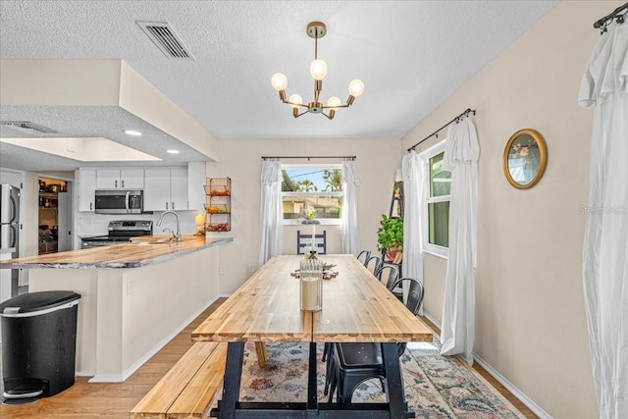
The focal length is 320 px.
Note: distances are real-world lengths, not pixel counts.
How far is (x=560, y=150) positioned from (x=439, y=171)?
86.6 inches

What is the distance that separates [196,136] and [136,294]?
2.25 m

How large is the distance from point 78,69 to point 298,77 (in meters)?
1.76

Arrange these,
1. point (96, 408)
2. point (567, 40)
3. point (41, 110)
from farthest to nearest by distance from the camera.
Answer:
1. point (41, 110)
2. point (96, 408)
3. point (567, 40)

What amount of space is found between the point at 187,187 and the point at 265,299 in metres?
4.18

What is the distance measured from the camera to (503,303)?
8.25 feet

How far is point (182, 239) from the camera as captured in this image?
16.7 ft

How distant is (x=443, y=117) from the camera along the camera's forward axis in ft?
12.0

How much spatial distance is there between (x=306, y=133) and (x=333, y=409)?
3980 mm

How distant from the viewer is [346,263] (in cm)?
346

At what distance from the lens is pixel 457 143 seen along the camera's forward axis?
3051 mm

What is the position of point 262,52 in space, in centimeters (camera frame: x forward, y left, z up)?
(247, 39, 120)

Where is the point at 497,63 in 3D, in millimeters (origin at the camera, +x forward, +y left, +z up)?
(2572, -1458, 1159)

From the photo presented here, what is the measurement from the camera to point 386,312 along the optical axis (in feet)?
5.61

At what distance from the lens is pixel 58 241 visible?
6438mm

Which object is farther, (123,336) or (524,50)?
(123,336)

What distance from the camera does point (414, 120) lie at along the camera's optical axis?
4.27 m

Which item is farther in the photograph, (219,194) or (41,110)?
(219,194)

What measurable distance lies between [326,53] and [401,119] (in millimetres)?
2009

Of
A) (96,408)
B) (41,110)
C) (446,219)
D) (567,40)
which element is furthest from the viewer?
(446,219)

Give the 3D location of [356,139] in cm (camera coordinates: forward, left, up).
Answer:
(525, -69, 113)

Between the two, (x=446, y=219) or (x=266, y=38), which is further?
(x=446, y=219)

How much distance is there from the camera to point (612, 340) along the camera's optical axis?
1.45 meters
